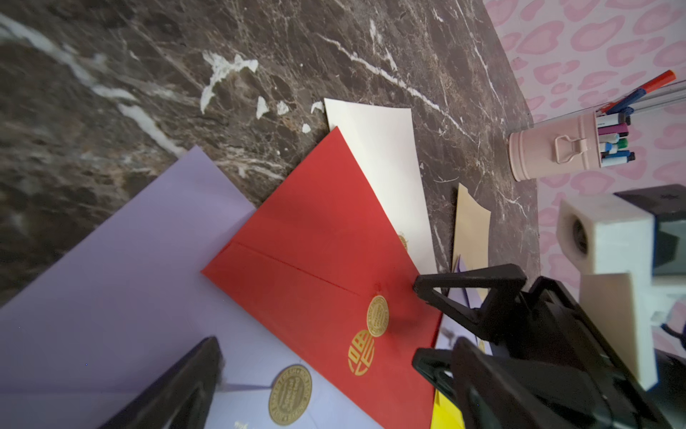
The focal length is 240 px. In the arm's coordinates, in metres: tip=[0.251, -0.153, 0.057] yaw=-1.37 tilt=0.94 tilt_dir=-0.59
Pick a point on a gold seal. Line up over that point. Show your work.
Gold seal: at (291, 390)
Where the gripper would land: (280, 326)
Gap right in the picture: about 0.009 m
Gap up in the picture: about -0.032 m
Picture right, in the arm's axes = (cos(yaw), sin(yaw)) = (cos(-1.37), sin(-1.37)) = (0.199, -0.980)
Picture up, in the arm's axes = (-sin(yaw), cos(yaw)) = (0.980, 0.199)
Move = gap right * picture right + gap up * picture up = 0.009 * (0.199, -0.980) + (-0.032) * (0.980, 0.199) = (-0.030, -0.015) m
New position = tip + move = (0.251, -0.153) + (-0.030, -0.015) = (0.221, -0.168) m
Length of the move = sqrt((-0.030)^2 + (-0.015)^2) = 0.034 m
Already lined up (within 0.02 m)? 0.034 >= 0.02, so no
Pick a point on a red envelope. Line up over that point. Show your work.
Red envelope: at (315, 255)
Where the gripper would land: (280, 326)
Gap right in the picture: about 0.022 m
Gap up in the picture: about 0.034 m
Picture right, in the arm's axes = (cos(yaw), sin(yaw)) = (cos(-1.37), sin(-1.37)) = (0.199, -0.980)
Picture up, in the arm's axes = (-sin(yaw), cos(yaw)) = (0.980, 0.199)
Move = gap right * picture right + gap up * picture up = 0.022 * (0.199, -0.980) + 0.034 * (0.980, 0.199) = (0.038, -0.015) m
New position = tip + move = (0.251, -0.153) + (0.038, -0.015) = (0.289, -0.168) m
Length of the move = sqrt(0.038^2 + (-0.015)^2) = 0.041 m
Already lined up (within 0.02 m)? 0.041 >= 0.02, so no
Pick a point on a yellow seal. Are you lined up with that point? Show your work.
Yellow seal: at (360, 350)
Where the gripper would land: (280, 326)
Gap right in the picture: about 0.061 m
Gap up in the picture: about -0.026 m
Picture right, in the arm's axes = (cos(yaw), sin(yaw)) = (cos(-1.37), sin(-1.37)) = (0.199, -0.980)
Picture up, in the arm's axes = (-sin(yaw), cos(yaw)) = (0.980, 0.199)
Move = gap right * picture right + gap up * picture up = 0.061 * (0.199, -0.980) + (-0.026) * (0.980, 0.199) = (-0.013, -0.065) m
New position = tip + move = (0.251, -0.153) + (-0.013, -0.065) = (0.238, -0.218) m
Length of the move = sqrt((-0.013)^2 + (-0.065)^2) = 0.066 m
Lined up (within 0.02 m)? 0.066 >= 0.02, so no
